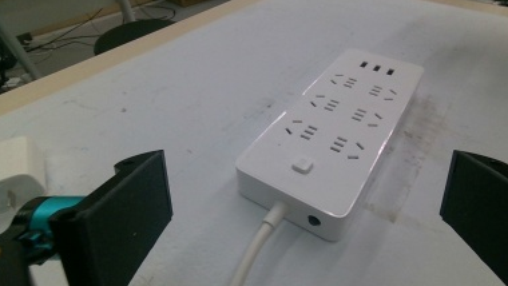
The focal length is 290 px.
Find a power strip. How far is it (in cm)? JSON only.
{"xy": [308, 165], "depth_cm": 20.1}
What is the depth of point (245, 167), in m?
0.20
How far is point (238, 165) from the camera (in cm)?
20.2
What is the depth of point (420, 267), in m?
0.18
